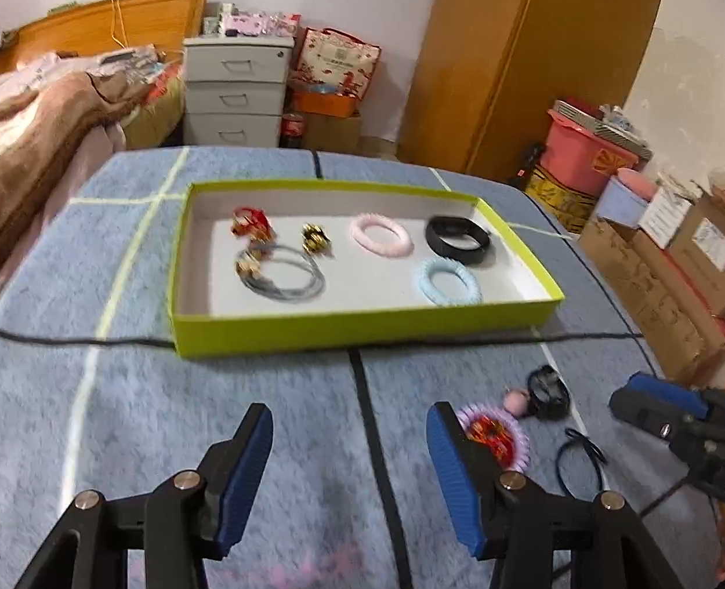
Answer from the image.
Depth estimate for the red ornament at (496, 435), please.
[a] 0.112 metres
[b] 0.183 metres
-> [b]
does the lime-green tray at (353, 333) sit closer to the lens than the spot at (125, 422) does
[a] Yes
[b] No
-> [b]
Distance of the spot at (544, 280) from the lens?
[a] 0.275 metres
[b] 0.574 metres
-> [a]
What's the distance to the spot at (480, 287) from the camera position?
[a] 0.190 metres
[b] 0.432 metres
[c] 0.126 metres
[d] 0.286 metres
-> [d]
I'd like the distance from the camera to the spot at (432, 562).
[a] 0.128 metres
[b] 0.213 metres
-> [a]
